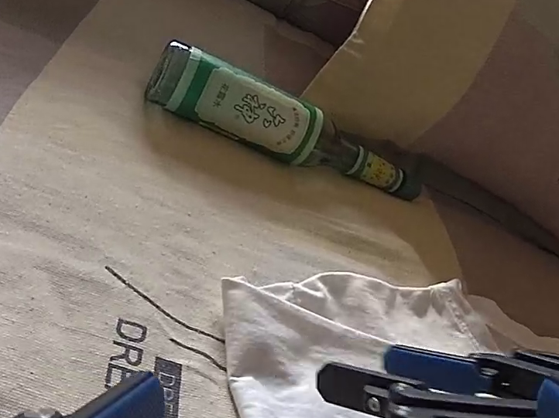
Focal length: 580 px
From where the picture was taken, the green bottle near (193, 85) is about 0.383 m away.
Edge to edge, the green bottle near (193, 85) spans 0.049 m.
